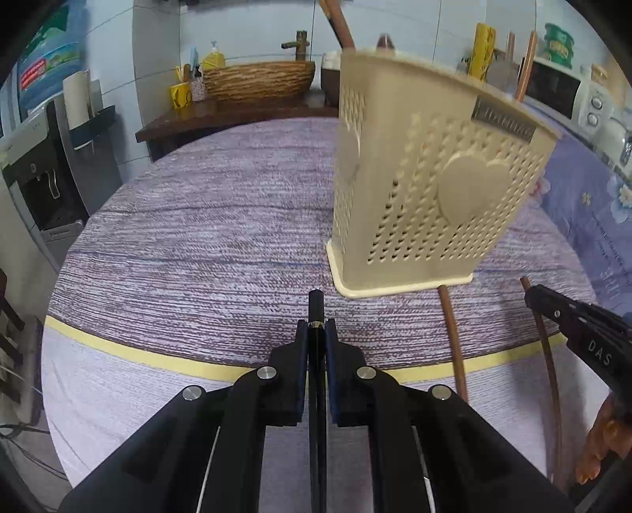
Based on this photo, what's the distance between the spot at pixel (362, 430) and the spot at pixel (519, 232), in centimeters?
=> 32.9 centimeters
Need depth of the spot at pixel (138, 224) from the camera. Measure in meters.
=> 0.219 meters
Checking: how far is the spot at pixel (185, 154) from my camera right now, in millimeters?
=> 338 millimeters
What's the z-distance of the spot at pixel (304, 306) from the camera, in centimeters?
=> 16.9 centimeters
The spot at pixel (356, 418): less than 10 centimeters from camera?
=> yes
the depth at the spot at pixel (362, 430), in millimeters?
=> 114 millimeters
